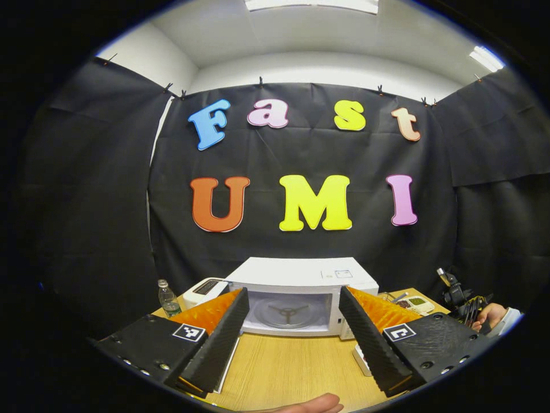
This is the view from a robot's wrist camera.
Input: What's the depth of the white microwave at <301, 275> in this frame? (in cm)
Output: Approximately 46.8 cm.
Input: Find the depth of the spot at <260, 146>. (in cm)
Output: The depth is 85.6 cm.
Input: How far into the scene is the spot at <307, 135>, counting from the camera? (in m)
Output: 0.849 m from the camera.
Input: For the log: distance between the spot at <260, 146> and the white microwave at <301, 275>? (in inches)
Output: It comes to 27.1 in.
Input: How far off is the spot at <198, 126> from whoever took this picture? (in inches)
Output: It's about 34.3 in away.
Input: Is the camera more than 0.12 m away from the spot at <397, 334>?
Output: no
